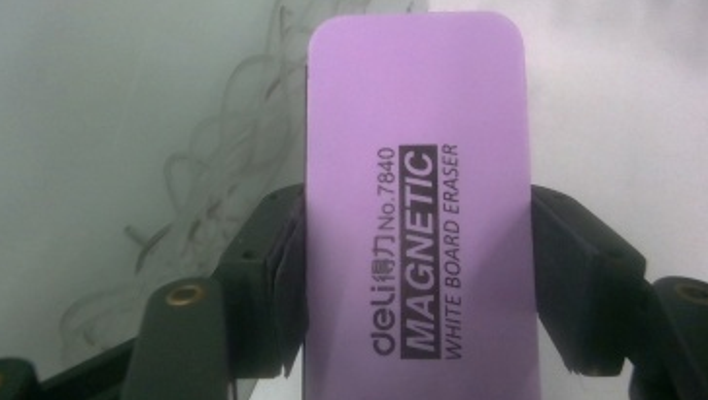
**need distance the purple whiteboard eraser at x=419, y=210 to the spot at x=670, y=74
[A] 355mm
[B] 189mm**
[B] 189mm

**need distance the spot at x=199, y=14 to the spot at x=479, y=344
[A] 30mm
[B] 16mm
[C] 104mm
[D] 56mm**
[C] 104mm

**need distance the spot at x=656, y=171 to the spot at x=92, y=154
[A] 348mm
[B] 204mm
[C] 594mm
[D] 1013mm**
[B] 204mm

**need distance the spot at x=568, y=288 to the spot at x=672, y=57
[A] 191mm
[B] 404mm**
[A] 191mm

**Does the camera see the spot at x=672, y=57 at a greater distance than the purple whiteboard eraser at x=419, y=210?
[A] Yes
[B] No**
[A] Yes

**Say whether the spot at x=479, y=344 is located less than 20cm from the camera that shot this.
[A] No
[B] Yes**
[B] Yes

